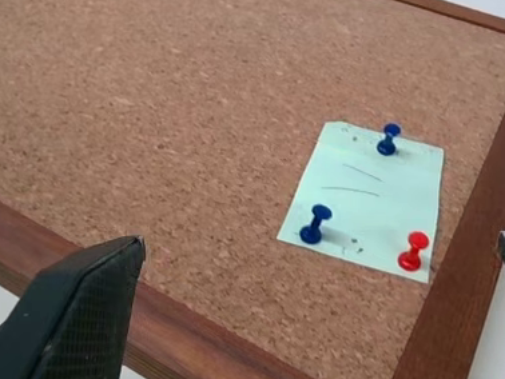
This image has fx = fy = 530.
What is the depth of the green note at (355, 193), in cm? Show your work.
Real size ≈ 5.0 cm
Opposite edges: (300, 178), (438, 217)
Size in the image = √((438 − 300)² + (217 − 178)²) = 143 px
Distance = focal length × real size / size in the image = 530 × 5.0 / 143 = 18.5 cm
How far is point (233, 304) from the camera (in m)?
0.151
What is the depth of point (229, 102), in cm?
22.5
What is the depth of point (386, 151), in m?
0.208
